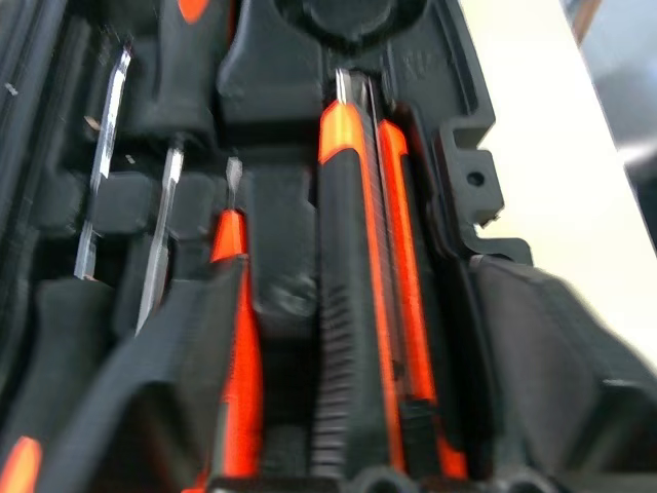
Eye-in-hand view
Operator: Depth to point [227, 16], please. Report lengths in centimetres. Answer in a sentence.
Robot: In this image, the depth of point [227, 16] is roughly 14.6 centimetres.
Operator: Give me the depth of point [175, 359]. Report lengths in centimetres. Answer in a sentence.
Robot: From where the picture was taken, point [175, 359] is about 6.3 centimetres away.
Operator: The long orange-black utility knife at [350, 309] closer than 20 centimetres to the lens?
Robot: Yes
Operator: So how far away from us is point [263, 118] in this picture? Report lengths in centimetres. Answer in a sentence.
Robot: Point [263, 118] sits 13.3 centimetres from the camera.
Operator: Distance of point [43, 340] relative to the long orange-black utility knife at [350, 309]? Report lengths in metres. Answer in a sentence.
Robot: distance from the long orange-black utility knife at [350, 309] to point [43, 340] is roughly 0.080 metres
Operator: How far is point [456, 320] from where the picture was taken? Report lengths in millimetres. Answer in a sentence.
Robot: Seen from the camera, point [456, 320] lies at a depth of 106 millimetres.
